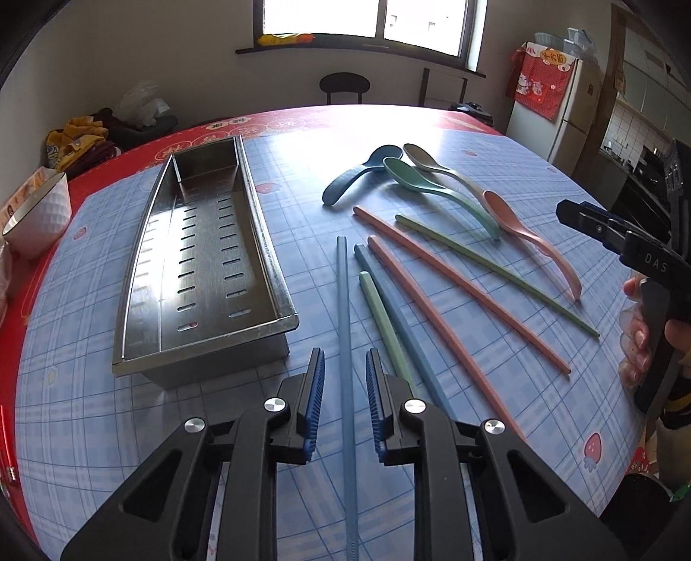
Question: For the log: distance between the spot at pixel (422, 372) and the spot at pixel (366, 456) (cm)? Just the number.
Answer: 5.6

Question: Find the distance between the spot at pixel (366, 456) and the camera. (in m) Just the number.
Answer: 0.110

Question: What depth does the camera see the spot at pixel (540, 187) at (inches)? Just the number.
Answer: 13.4

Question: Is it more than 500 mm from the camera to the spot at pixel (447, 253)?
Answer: No

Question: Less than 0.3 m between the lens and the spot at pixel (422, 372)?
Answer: Yes

